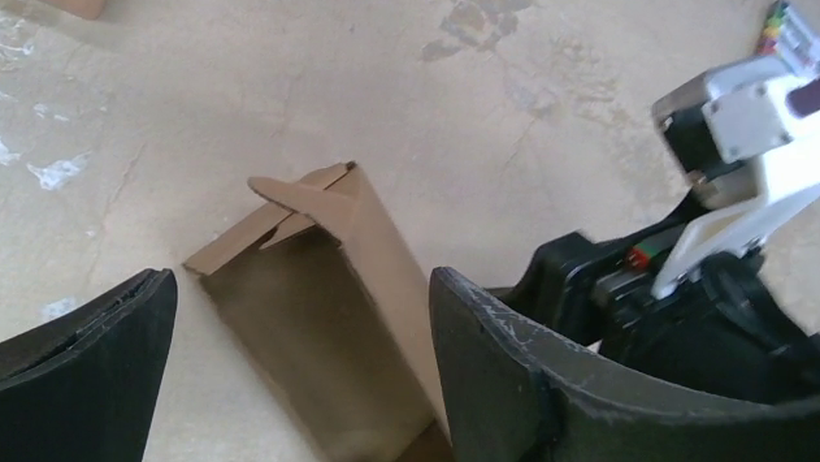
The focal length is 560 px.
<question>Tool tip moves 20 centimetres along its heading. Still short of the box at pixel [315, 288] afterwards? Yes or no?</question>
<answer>no</answer>
